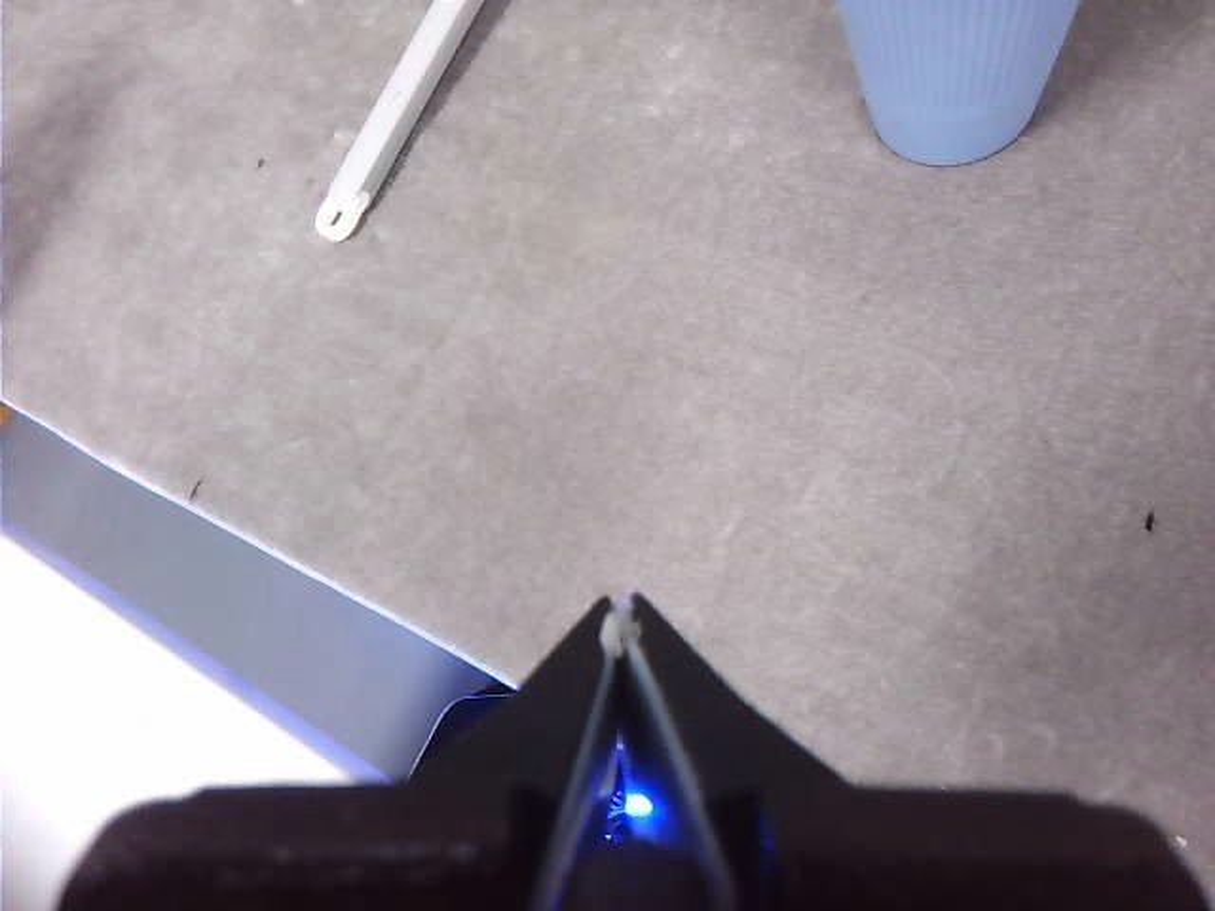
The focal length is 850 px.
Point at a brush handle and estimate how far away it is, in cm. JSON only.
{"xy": [401, 118], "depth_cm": 37.8}
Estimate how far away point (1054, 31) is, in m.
0.24
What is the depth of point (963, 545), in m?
0.26
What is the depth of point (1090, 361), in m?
0.27
